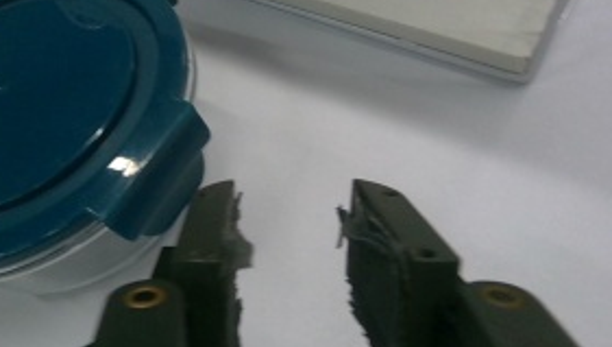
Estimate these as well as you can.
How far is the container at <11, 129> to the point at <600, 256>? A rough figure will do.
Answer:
0.23 m
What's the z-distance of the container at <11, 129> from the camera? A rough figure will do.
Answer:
0.17 m
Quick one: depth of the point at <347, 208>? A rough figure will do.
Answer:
0.22 m
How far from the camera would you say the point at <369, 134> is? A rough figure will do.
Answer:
0.24 m
